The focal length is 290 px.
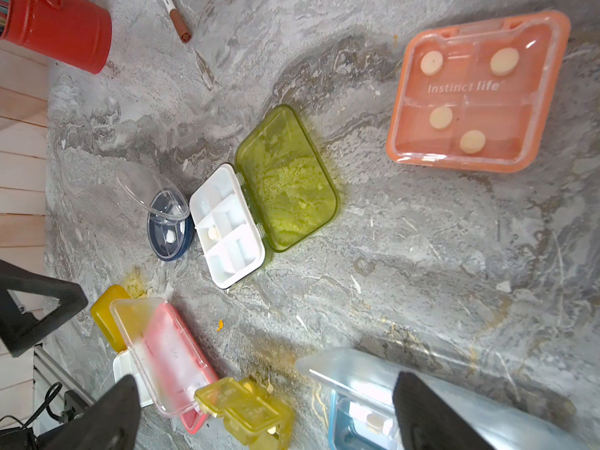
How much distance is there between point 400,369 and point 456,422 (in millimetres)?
121

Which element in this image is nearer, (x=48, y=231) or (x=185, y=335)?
(x=185, y=335)

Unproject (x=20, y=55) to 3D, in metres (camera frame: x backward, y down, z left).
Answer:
(-0.548, -0.332, 0.588)

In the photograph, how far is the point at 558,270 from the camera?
157 millimetres

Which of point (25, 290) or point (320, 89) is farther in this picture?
point (320, 89)

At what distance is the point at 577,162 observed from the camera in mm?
154

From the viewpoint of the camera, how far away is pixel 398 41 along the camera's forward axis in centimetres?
19.7

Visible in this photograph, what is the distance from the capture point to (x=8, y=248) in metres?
0.546

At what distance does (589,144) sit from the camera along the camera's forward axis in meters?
0.152

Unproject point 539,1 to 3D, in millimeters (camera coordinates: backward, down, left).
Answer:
(-161, -106, -121)

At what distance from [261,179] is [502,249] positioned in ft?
0.569

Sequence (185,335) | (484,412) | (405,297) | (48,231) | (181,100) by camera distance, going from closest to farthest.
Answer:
1. (484,412)
2. (405,297)
3. (185,335)
4. (181,100)
5. (48,231)

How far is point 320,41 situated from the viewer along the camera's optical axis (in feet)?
0.739

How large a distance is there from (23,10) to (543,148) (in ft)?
1.757

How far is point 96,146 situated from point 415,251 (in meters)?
0.482

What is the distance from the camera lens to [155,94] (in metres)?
0.342

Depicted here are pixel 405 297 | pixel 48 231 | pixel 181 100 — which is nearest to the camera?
pixel 405 297

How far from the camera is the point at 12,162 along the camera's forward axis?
54.4cm

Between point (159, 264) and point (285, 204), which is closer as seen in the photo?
point (285, 204)

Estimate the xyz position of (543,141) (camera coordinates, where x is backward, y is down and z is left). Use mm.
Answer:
(-160, -39, -122)

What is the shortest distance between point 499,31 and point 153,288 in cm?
37.6

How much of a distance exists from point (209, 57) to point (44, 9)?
25.4 centimetres

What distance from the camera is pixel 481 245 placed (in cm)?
17.3
